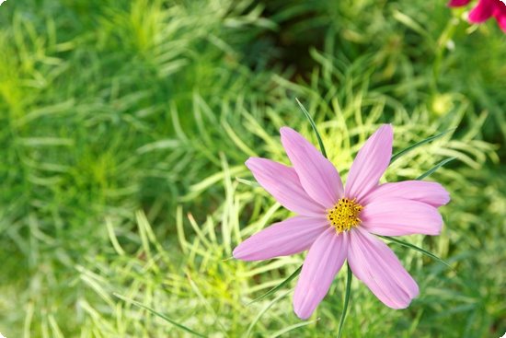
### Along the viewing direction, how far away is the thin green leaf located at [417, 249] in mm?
339

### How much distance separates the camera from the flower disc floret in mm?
366

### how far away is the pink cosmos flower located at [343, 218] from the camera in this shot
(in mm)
365

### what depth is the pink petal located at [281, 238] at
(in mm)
353

